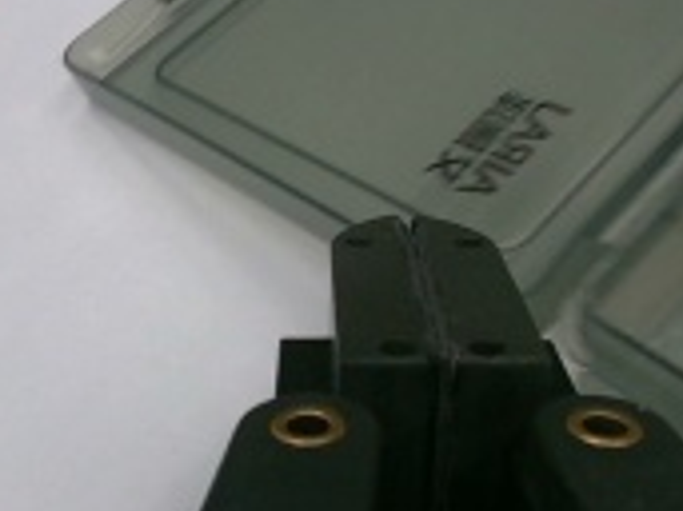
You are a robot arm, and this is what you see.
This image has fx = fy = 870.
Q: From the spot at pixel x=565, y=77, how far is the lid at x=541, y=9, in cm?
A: Looks like 2.2 centimeters.
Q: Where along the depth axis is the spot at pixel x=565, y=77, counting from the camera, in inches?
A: It's 7.5 inches away.
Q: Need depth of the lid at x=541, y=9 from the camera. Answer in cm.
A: 20.4 centimeters.
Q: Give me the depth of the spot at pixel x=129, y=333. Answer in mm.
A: The camera is 174 millimeters from the spot at pixel x=129, y=333.
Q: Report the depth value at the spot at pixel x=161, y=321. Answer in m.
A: The depth is 0.175 meters.
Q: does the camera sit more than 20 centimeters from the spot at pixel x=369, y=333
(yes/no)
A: no
